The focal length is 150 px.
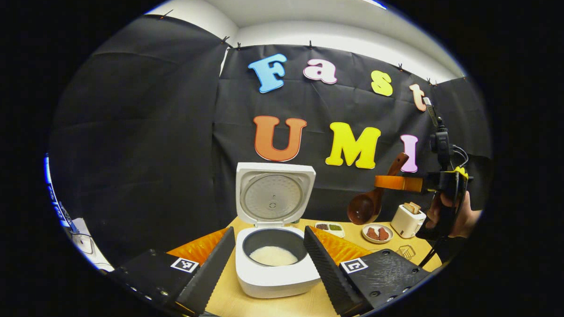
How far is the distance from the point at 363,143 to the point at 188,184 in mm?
1098

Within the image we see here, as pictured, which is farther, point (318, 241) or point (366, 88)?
point (366, 88)

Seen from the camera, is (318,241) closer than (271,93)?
Yes

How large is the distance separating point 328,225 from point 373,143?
0.63 meters

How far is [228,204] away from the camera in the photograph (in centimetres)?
97.5

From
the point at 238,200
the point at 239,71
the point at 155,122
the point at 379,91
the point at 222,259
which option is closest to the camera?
the point at 222,259

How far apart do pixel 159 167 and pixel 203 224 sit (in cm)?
53.4

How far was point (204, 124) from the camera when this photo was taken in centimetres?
81.7

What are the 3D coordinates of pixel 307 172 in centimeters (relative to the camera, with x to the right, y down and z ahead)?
(7.5, 4.5, 43.4)

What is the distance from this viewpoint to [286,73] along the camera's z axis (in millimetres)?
888

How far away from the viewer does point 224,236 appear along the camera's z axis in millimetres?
111

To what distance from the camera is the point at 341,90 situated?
846 millimetres

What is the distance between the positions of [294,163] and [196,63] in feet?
3.23

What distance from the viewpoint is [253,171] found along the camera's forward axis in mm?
406

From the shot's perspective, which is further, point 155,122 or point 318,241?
point 155,122

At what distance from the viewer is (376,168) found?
2.745 ft

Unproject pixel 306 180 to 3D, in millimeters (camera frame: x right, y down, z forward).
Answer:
(77, 76, 451)

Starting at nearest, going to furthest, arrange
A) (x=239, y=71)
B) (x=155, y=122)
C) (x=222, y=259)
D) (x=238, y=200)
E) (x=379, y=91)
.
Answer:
(x=222, y=259), (x=238, y=200), (x=155, y=122), (x=379, y=91), (x=239, y=71)

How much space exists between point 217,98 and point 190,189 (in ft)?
2.36

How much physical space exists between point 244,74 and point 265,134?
535mm

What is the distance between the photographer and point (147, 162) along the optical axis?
490 mm

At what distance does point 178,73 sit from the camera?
1.792 ft

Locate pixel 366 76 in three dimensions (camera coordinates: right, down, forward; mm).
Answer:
(606, -670, 791)
